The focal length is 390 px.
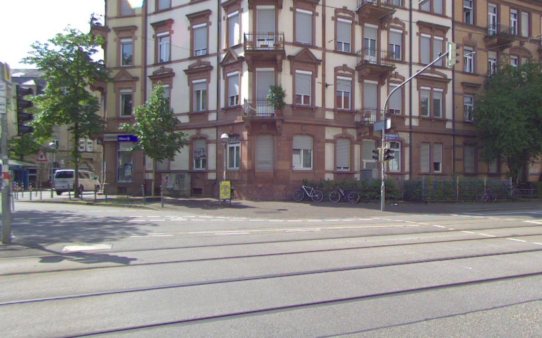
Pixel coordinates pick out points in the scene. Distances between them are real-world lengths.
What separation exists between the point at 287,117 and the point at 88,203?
11719mm

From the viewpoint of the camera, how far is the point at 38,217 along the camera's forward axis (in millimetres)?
13883

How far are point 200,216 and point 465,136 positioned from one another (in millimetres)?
22281

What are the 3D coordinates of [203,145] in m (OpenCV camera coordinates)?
(-4.43, -1.49, 25.90)

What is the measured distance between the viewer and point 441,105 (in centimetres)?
2717

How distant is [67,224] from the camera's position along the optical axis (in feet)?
38.2

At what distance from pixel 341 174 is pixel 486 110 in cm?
1116

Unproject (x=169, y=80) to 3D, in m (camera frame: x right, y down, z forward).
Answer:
(-7.01, -5.89, 27.30)

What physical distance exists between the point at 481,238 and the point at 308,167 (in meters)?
15.1

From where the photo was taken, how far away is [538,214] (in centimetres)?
1419

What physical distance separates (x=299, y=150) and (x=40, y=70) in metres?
17.3

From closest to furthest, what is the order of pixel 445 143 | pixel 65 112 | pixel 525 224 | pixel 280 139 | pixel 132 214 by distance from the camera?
1. pixel 525 224
2. pixel 132 214
3. pixel 280 139
4. pixel 65 112
5. pixel 445 143

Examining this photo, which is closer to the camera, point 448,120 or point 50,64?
point 50,64

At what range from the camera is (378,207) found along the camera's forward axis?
18.2 meters

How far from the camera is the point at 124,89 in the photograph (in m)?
29.1

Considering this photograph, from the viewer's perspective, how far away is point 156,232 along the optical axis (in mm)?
9905

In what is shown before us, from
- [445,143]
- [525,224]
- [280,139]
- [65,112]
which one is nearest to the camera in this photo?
[525,224]

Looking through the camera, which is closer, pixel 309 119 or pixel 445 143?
pixel 309 119

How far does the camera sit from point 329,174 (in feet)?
79.1

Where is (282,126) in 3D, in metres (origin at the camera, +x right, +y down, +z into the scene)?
(0.73, -2.41, 22.84)

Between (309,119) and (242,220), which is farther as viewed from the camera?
(309,119)

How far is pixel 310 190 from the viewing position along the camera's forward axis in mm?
21887

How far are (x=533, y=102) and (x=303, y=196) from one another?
52.1 ft
